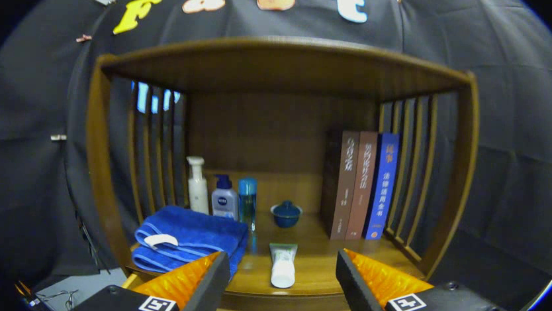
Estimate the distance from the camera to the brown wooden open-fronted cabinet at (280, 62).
27.3 cm

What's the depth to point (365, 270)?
10.1 cm

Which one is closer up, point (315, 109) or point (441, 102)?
point (315, 109)

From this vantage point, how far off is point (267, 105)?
55.1 cm

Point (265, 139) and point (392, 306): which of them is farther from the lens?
point (265, 139)

